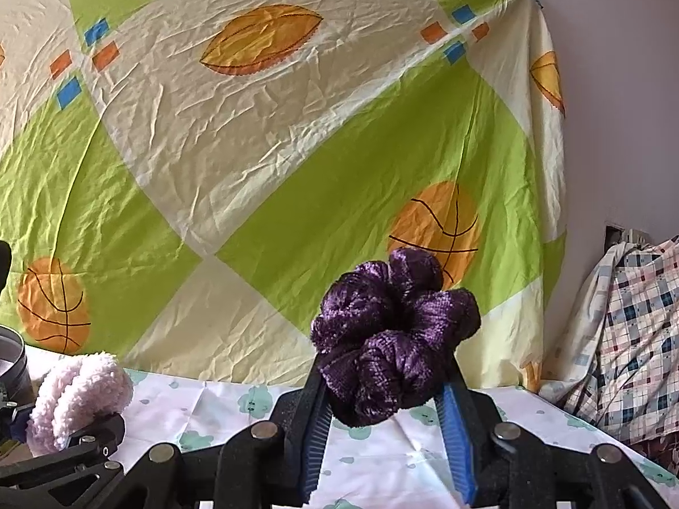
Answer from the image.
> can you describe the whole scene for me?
a black gripper with blue inner pads is holding a shiny dark purple scrunchie above a white table cover with green prints. another fluffy pale pink one is at the left near a dark round container. behind it all hangs a green and cream cloth with orange ball designs, and there's some checked fabric on the right.
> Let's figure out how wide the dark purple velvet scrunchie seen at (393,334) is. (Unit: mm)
Around 55 mm.
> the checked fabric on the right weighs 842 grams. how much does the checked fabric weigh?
the checked fabric weighs 842 grams.
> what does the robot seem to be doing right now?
picking up a scrunchie
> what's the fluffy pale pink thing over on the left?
looks like a fuzzy scrunchie
